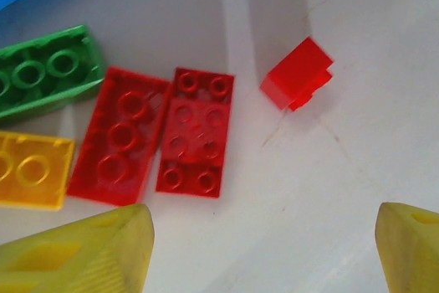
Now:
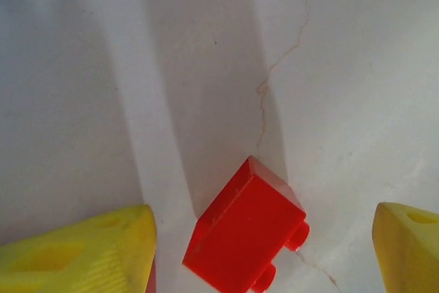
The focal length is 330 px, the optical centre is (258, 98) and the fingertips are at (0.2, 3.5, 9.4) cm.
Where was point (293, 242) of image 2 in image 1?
[320, 80]
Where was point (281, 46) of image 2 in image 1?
out of view
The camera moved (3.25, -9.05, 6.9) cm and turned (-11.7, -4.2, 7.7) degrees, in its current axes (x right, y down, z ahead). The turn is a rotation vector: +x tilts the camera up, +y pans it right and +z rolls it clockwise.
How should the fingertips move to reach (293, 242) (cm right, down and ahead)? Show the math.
Same point in image 1: (320, 80)
Lens distortion: small
Corrected for the turn = (320, 80) rotated by (11.7, 4.2, -7.7) degrees = (340, 0)
Disparity in y = 0 − 242 = -242 px
Pixels from centre = 0 − 98 = -98 px
Depth = (focal length × move down − pixels from centre × move ahead) ÷ disparity = (330 × (-9.05) − (-98) × 6.9) ÷ (-242) = (-2986.5 − (-676.2)) ÷ (-242) = -2310.3 ÷ (-242) = 9.5 cm
Right of the camera = (x − centre x) × depth ÷ focal length = (293 − 258) × 9.5 ÷ 330 = 1.0 cm
Down from the camera = (y − centre y) × depth ÷ focal length = (242 − 98) × 9.5 ÷ 330 = 4.1 cm
Offset = (right, down, depth) − fingertips = (1.0, 4.1, 9.5) − (0.2, 3.5, 9.4) = (0.8, 0.6, 0.1) cm
If I closed now, would that point be between the fingertips? yes
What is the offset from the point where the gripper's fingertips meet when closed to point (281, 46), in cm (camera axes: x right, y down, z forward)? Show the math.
Same point in image 1: out of view, so can't triangulate
Estimated depth ≈ 12.1 cm
Right of the camera = (x − centre x) × depth ÷ focal length = (281 − 258) × 12.1 ÷ 330 = 0.8 cm
Down from the camera = (y − centre y) × depth ÷ focal length = (46 − 98) × 12.1 ÷ 330 = -1.9 cm
Offset = (right, down, depth) − fingertips = (0.8, -1.9, 12.1) − (0.2, 3.5, 9.4) = (0.6, -5.4, 2.7) cm
If I closed now, would that point be between the fingertips? no
